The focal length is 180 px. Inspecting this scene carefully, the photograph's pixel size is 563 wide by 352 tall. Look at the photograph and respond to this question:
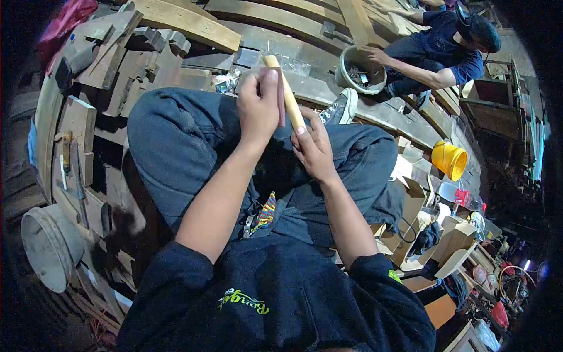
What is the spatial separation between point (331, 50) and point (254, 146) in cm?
97.6

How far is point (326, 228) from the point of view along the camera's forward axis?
0.399 metres

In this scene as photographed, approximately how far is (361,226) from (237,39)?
3.219ft

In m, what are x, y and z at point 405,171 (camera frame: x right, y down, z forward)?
(0.503, -0.033, 0.591)

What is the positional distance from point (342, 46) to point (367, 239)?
1.004 meters

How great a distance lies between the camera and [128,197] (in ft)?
1.682

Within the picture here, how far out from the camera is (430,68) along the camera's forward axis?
621 mm

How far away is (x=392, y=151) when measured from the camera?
0.338 metres

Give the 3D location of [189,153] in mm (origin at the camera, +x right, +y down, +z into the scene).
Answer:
(-148, -43, 270)

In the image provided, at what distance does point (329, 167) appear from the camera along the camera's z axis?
1.019ft

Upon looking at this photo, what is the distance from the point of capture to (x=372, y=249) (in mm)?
340

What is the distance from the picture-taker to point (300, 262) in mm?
310

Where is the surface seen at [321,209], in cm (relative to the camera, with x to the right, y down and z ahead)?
(9.6, 6.6, 40.2)

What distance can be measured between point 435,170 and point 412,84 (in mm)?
672

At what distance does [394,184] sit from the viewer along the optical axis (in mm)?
502

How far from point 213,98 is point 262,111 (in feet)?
0.413

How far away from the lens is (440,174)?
1.047 metres

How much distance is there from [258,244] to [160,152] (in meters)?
0.253
